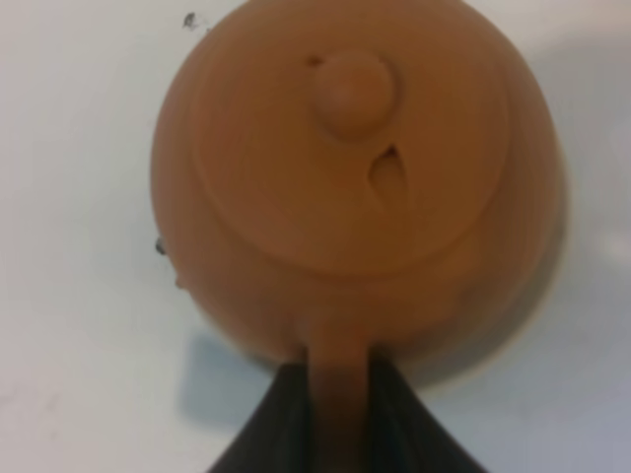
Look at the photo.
I'd like the distance from the camera to the surface at [609, 102]. Measure in inches.
Answer:
About 6.9 inches.
Along the viewing direction, how far away is the surface at [16, 201], in inches?
Answer:
About 7.3 inches.
Estimate the distance that separates the surface at [584, 440] and the surface at [16, 201]. Measure in inches.
Answer:
About 6.9 inches.
What is the depth value of the surface at [36, 230], in inches?
Answer:
About 7.2 inches.
Measure the straight-line distance from the surface at [532, 434] to the surface at [525, 30]. Measure in inches.
Answer:
About 4.6 inches.
How far is the surface at [532, 434] from where the picture was taken, in inches?
Answer:
About 6.3 inches.
what depth is the surface at [525, 30] at
Measure in inches.
Answer:
About 7.1 inches.
